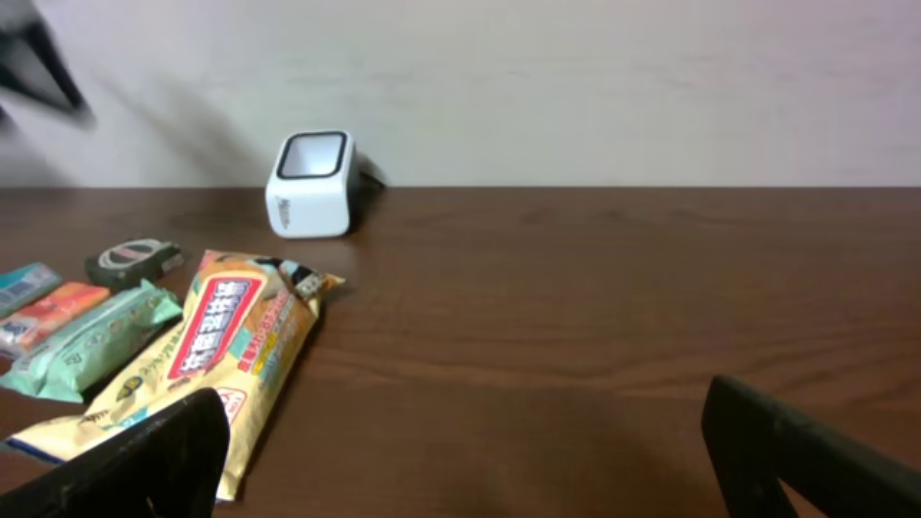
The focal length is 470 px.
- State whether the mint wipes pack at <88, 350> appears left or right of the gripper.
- Left, as far as I can tell.
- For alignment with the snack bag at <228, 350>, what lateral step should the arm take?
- Looks like 14.9cm to the left.
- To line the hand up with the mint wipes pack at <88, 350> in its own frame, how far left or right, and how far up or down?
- You'd move 25.9cm to the left and 12.3cm down.
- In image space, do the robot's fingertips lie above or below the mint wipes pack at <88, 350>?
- In the photo, the robot's fingertips are below the mint wipes pack at <88, 350>.
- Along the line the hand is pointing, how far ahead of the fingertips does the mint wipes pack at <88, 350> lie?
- About 19.4cm.
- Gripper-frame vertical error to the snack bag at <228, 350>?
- You'd move 11.0cm down.
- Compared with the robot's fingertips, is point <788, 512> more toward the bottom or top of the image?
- Point <788, 512> is closer to the bottom edge than the robot's fingertips.
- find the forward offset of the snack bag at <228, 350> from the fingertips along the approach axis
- I'd say 17.7cm.
